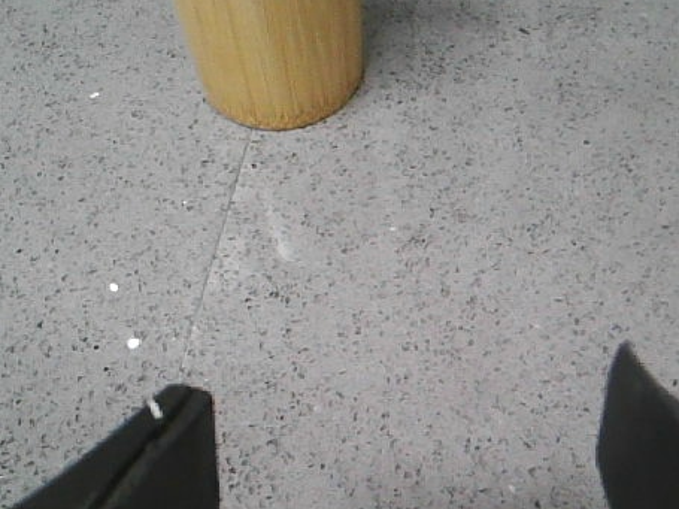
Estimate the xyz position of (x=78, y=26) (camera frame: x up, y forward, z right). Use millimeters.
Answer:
(117, 386, -133)

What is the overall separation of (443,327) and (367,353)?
0.032m

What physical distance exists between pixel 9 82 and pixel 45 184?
68 millimetres

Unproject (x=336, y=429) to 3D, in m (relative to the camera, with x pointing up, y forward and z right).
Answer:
(-0.064, 0.272, -0.001)

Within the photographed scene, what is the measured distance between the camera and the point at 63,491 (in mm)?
86

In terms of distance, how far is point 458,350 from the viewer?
11.14 inches

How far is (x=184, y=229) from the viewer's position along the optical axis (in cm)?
32.0

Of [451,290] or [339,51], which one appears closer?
[451,290]

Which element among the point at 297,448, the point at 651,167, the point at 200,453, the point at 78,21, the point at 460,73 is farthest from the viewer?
the point at 78,21

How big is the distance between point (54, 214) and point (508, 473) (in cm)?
21.7

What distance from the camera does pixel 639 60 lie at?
35.0 cm

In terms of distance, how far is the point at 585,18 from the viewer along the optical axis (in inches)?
14.42

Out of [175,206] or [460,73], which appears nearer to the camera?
[175,206]

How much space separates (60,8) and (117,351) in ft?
0.665

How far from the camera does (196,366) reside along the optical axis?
288mm

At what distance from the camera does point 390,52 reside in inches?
14.31

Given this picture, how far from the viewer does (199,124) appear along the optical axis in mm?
348

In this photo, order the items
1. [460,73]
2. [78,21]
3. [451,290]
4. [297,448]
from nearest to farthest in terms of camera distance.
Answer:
[297,448]
[451,290]
[460,73]
[78,21]

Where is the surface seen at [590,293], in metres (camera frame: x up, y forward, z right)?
(-0.016, 0.290, 0.101)

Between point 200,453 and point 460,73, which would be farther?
point 460,73

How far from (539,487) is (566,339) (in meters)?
0.057

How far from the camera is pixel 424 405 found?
273 millimetres

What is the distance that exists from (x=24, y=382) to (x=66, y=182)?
92 mm
